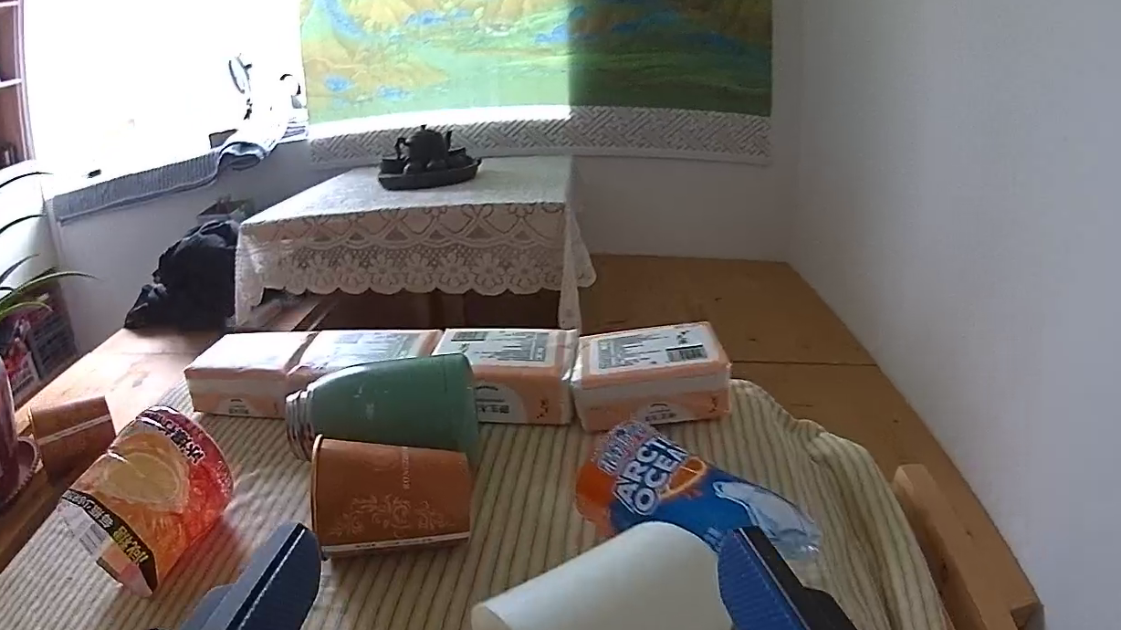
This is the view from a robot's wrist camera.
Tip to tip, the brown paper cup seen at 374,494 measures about 0.08 m.
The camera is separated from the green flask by 0.34 m.
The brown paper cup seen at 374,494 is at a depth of 0.28 m.
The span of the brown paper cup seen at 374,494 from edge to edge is 0.06 m.
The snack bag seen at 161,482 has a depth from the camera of 0.27 m.
